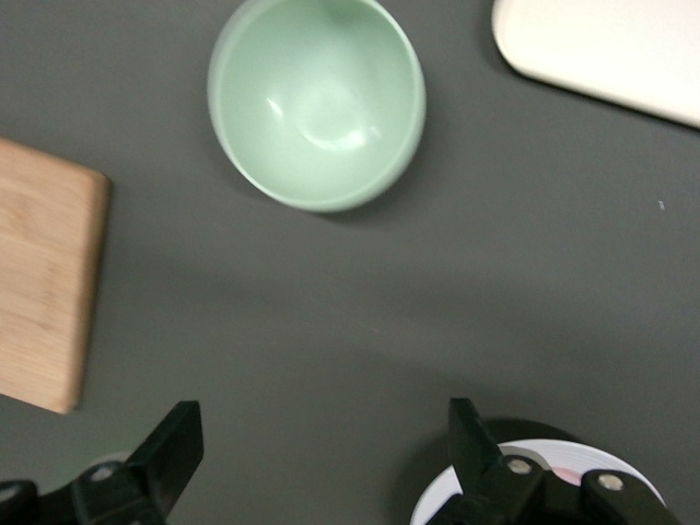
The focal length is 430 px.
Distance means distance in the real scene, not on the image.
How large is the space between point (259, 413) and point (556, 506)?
337 mm

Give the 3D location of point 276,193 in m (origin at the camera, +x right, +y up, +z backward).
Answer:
(-0.052, 0.050, -0.285)

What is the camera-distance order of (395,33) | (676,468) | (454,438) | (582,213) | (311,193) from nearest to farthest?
(454,438), (395,33), (311,193), (582,213), (676,468)

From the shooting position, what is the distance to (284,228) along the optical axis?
0.35 metres

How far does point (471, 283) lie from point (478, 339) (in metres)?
0.05

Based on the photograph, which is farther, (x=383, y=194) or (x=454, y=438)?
(x=383, y=194)

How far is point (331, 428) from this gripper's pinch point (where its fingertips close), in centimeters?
24.5

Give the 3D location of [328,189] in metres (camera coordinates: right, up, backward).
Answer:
(-0.017, 0.054, -0.294)

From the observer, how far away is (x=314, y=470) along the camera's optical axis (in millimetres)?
408

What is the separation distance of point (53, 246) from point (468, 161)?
348 millimetres

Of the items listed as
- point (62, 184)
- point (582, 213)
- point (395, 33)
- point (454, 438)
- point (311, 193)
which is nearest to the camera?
point (454, 438)

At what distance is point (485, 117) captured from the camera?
12.09 inches

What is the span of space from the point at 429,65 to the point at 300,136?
0.11 m

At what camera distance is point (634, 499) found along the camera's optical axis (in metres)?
0.09

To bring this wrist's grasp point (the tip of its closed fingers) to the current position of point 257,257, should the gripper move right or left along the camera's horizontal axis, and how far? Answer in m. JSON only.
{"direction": "left", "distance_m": 0.070}

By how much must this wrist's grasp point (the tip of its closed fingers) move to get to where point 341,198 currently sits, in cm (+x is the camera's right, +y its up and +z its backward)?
(0.3, 10.7, -11.3)

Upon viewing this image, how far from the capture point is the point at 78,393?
0.41 m

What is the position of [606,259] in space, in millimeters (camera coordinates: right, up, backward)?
(196, 6, -326)

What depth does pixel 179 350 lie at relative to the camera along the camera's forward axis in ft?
1.27

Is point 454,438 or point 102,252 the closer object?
point 454,438

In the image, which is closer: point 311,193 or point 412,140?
point 412,140

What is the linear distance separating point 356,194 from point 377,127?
0.06 metres

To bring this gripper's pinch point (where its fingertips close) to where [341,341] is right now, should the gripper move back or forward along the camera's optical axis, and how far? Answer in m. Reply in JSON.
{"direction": "forward", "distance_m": 0.204}

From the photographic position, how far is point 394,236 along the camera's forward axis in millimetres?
338

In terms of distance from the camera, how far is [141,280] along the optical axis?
1.221ft

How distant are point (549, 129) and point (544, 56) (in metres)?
0.05

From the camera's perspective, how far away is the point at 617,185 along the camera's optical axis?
0.31 m
